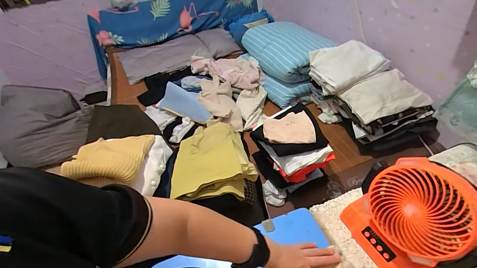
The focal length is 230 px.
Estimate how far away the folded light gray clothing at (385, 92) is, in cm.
102.9
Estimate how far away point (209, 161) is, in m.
0.66
